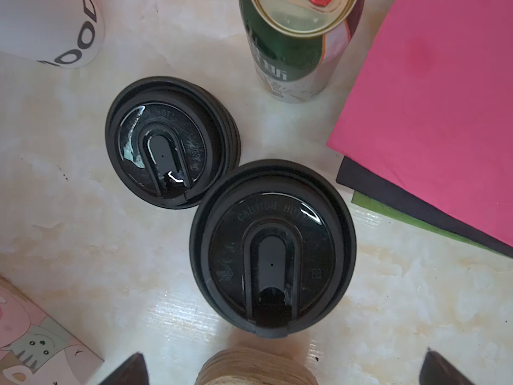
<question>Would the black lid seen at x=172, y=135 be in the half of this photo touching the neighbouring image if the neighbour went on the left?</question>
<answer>yes</answer>
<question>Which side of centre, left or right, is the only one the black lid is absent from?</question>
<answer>right</answer>
